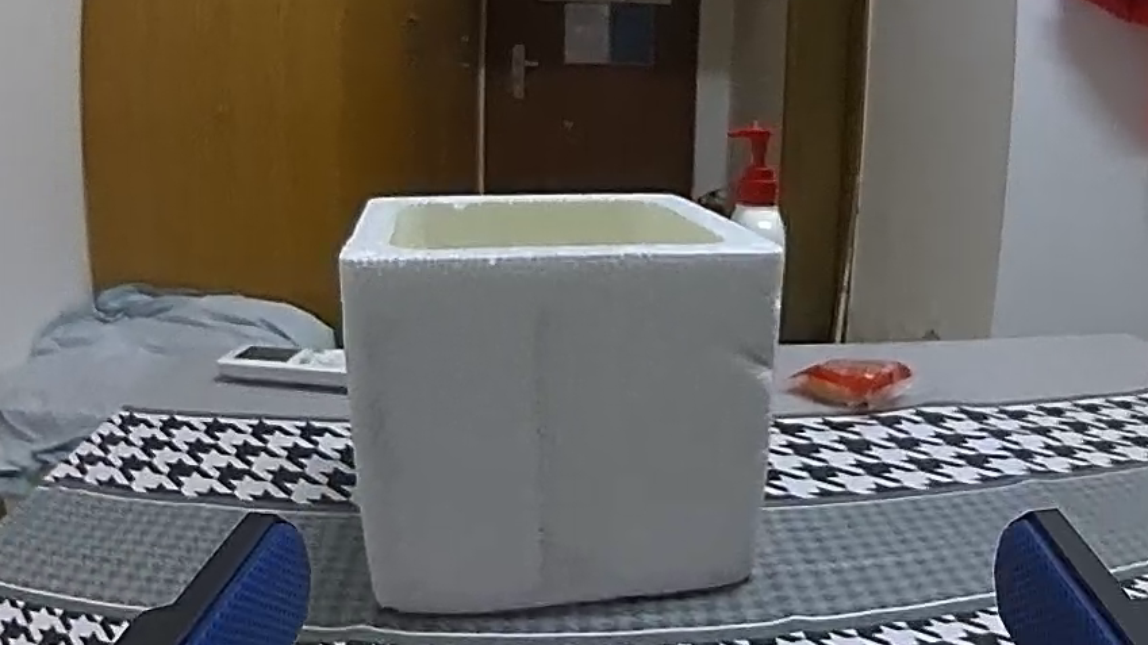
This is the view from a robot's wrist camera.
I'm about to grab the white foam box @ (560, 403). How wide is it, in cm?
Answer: 17 centimetres
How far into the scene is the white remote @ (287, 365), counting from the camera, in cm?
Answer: Looks like 58 centimetres.
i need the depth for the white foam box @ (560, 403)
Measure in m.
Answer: Somewhere near 0.32 metres.
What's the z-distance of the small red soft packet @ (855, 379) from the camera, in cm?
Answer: Roughly 59 centimetres from the viewpoint.
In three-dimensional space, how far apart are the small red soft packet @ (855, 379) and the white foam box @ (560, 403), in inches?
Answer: 13 inches
